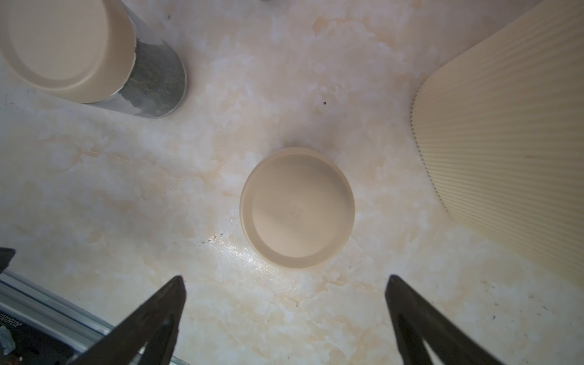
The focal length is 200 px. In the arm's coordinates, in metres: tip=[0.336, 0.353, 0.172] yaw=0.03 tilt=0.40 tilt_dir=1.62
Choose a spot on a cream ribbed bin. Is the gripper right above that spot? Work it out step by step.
Cream ribbed bin: at (505, 158)
Going straight down, the gripper lands at: (287, 248)
Offset right in the picture ≈ 0.160 m
Offset up in the picture ≈ 0.059 m
Picture right, in the arm's axes = (cos(yaw), sin(yaw)) = (cos(0.03), sin(0.03)) = (1.000, 0.030)
Picture up, in the arm's axes = (-sin(yaw), cos(yaw)) = (-0.030, 1.000)
Move = offset right × picture right + offset up × picture up = 0.160 × (1.000, 0.030) + 0.059 × (-0.030, 1.000) = (0.158, 0.064) m
New position = tip + move = (0.336, 0.353) + (0.158, 0.064) = (0.494, 0.417) m
Distance to move = √(0.158² + 0.064²) = 0.170 m
Lined up (within 0.02 m)? 0.170 ≥ 0.02, so no
